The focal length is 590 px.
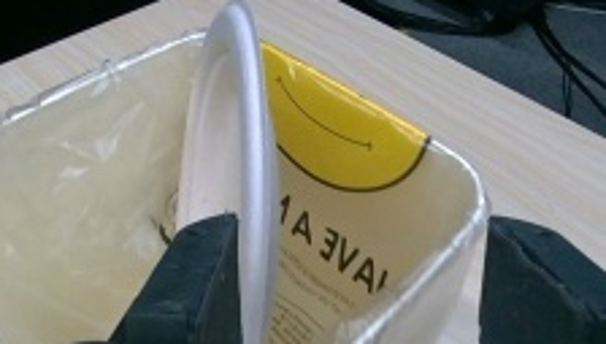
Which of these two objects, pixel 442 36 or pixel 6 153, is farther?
pixel 442 36

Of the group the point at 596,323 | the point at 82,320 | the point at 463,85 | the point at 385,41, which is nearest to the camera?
the point at 596,323

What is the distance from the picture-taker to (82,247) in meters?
0.27

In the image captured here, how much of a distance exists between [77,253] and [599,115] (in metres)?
1.51

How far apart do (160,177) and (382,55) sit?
0.30m

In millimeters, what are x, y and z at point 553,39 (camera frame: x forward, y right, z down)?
(1718, 722, -380)

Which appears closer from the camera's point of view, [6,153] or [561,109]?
[6,153]

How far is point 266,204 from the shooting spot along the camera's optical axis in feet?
0.50

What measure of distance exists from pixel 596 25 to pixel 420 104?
1608 millimetres

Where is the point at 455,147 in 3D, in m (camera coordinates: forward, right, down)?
(0.440, 0.114, -0.018)

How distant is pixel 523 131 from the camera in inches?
17.97

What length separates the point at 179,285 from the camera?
77 mm

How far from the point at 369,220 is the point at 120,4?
124.4 centimetres

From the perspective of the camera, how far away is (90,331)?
276mm

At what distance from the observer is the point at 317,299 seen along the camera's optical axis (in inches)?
10.32

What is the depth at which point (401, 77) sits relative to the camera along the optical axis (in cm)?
50.2

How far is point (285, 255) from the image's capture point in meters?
0.27

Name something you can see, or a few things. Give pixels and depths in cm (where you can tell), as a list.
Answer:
- sheet [334,128]: 24.3 cm
- plate [225,128]
